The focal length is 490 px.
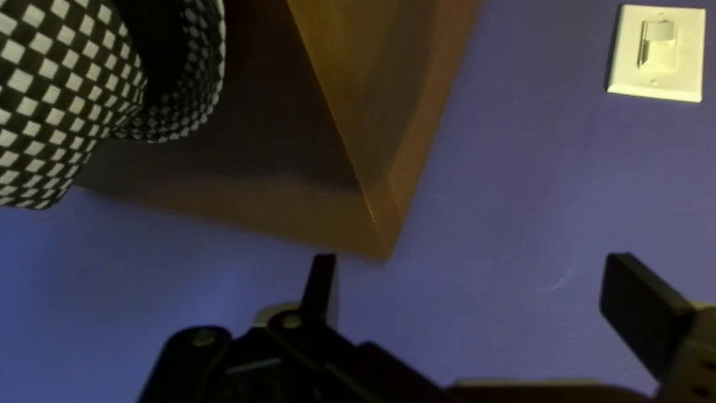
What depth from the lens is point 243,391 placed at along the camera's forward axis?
0.367 feet

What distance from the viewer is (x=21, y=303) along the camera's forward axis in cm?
48.6

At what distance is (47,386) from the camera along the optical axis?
44.2cm

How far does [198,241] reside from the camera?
0.48m

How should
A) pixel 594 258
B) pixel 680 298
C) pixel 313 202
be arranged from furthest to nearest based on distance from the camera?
pixel 594 258
pixel 313 202
pixel 680 298

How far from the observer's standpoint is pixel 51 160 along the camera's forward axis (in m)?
0.20

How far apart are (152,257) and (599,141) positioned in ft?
1.44

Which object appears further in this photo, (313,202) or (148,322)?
(148,322)

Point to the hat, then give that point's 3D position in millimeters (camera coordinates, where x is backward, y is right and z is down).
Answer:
(31,85), at (-170, -109, -39)

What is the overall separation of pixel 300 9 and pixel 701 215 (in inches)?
14.90

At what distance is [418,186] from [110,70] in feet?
1.01

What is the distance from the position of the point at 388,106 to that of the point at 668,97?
297 millimetres

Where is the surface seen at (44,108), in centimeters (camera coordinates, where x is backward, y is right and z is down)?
(-17.9, -11.0, -3.2)

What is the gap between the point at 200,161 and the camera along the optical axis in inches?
14.19

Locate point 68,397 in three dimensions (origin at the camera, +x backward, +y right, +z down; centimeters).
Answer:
(-43.3, -25.1, 17.0)

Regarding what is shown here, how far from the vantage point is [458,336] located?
0.39 m

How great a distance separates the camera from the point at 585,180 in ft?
1.43

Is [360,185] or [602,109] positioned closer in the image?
[360,185]
